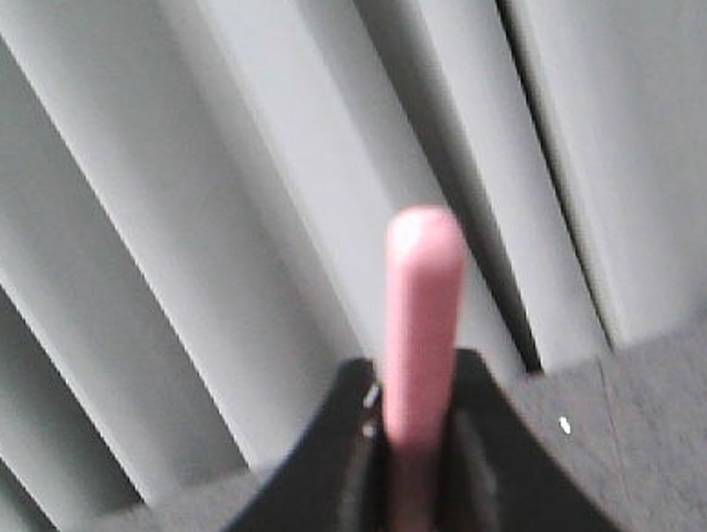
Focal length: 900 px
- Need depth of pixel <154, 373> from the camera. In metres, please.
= 0.602
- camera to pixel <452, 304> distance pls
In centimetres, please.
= 8.8
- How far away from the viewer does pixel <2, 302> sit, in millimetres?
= 597
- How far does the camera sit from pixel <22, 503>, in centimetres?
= 64.2
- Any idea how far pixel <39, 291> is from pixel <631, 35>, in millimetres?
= 375
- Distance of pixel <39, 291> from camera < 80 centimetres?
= Yes
